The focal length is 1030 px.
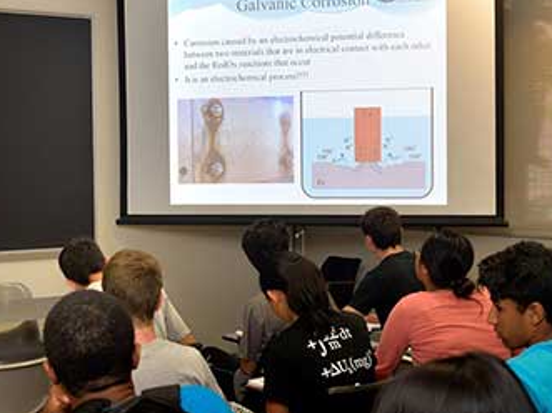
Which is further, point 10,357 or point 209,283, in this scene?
point 209,283

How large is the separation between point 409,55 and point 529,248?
3.80 m

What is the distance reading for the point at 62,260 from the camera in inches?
182

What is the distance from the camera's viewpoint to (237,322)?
7509mm

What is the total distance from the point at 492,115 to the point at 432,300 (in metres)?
2.95

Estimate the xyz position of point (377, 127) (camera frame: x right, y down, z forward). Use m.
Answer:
(0.65, -0.51, 6.61)

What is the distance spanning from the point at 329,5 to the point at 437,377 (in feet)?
18.0

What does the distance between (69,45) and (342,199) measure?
2.05m

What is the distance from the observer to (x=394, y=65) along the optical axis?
6534mm

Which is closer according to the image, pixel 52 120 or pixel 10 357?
pixel 10 357

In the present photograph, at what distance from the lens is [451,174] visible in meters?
6.52

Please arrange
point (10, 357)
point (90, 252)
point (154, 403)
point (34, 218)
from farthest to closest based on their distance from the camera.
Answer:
point (34, 218)
point (10, 357)
point (90, 252)
point (154, 403)

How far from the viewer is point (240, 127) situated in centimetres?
681

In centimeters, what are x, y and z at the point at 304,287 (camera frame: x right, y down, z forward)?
(9, 26, 332)

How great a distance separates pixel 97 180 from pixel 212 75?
3.44 feet

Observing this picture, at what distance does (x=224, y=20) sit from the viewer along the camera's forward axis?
22.1 feet

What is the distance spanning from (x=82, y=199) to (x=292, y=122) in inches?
58.5

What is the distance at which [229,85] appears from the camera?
678 cm

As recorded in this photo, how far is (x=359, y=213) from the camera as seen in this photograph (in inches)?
261

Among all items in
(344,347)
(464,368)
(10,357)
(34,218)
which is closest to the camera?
(464,368)

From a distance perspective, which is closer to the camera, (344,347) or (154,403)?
(154,403)

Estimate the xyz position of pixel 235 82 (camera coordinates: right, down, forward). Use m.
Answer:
(-0.26, -0.81, 6.77)

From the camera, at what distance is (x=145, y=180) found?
694 cm
